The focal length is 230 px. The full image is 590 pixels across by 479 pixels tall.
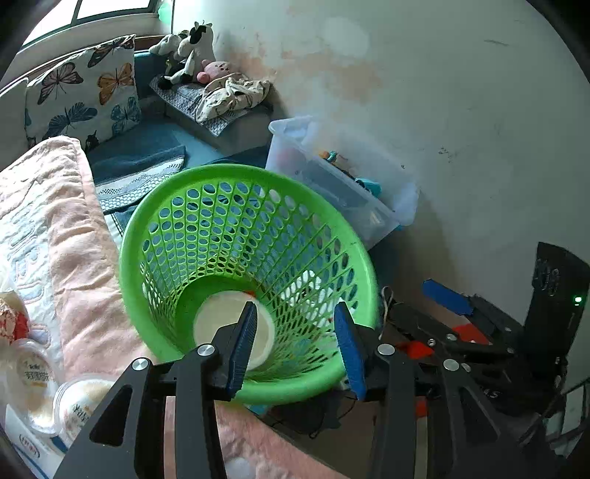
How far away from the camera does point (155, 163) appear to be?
0.639 m

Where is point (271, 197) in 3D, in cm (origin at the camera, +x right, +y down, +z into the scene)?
(-3.1, -7.3, 30.5)

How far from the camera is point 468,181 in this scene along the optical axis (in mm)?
552

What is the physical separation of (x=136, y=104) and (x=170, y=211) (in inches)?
38.78

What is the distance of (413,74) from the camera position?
1.534 ft

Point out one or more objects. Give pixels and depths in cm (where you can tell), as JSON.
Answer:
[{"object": "red-and-white crumpled wrapper", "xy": [11, 317]}, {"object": "white paper cup", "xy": [215, 310], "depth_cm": 38.6}, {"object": "green perforated plastic basket", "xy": [236, 206], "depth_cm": 30.3}, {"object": "pink quilted blanket", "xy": [73, 258]}]

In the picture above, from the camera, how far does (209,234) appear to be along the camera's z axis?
32.3 cm

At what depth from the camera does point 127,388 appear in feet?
0.166

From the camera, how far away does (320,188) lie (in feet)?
1.809

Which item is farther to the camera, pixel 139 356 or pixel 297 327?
pixel 297 327

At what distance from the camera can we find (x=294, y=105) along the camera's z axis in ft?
2.486

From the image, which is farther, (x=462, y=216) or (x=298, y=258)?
(x=462, y=216)

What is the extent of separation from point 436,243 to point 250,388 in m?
0.818

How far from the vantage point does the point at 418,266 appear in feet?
2.654

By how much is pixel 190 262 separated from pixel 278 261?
14.7 cm

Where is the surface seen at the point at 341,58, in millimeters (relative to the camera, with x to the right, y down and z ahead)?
(164, -661, 555)

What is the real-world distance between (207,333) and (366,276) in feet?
0.917

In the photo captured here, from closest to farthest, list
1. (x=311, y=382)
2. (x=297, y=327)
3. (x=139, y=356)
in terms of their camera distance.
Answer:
(x=139, y=356)
(x=311, y=382)
(x=297, y=327)
